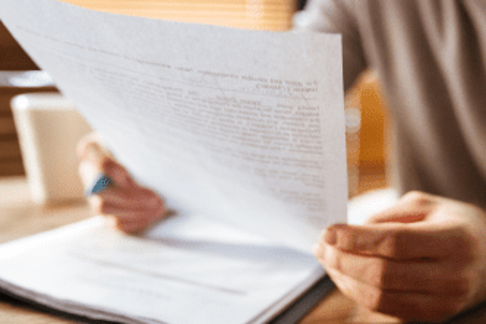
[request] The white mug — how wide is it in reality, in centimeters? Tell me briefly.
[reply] Width-wise, the white mug comes in at 7.0 centimeters.
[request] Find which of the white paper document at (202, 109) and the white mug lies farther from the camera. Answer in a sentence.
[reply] Of the white paper document at (202, 109) and the white mug, the one sitting further away is the white mug.
